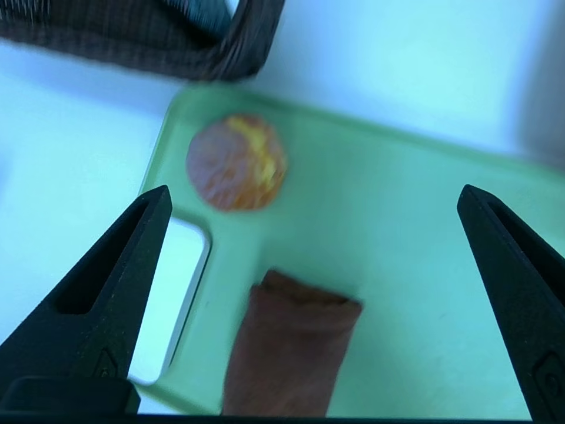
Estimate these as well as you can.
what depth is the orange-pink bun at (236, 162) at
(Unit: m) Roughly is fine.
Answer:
Approx. 0.27 m.
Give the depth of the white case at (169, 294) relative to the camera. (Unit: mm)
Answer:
Approx. 306 mm.
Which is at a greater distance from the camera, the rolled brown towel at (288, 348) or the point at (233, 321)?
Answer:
The point at (233, 321).
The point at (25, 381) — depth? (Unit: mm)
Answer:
Approx. 61 mm.
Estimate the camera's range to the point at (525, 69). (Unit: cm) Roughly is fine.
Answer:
Approx. 30 cm.
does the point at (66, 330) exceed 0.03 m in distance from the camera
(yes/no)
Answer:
Yes.
